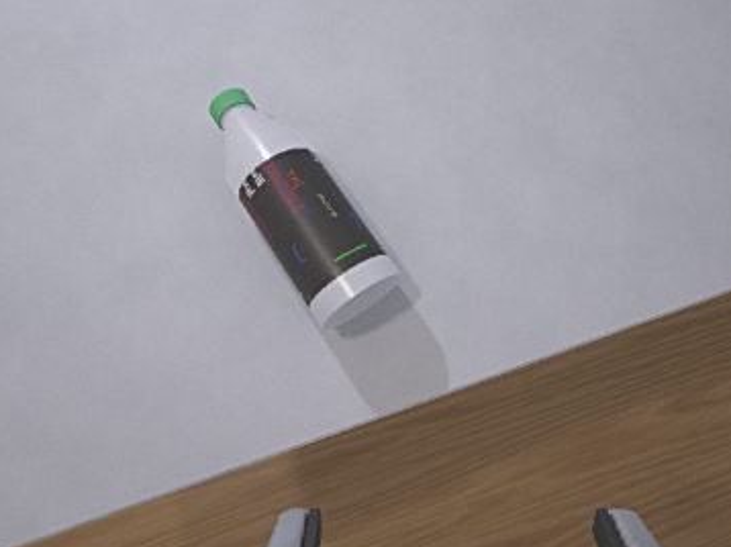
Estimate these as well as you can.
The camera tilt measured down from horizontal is 75 degrees.
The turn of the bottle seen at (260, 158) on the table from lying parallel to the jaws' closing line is 56 degrees.
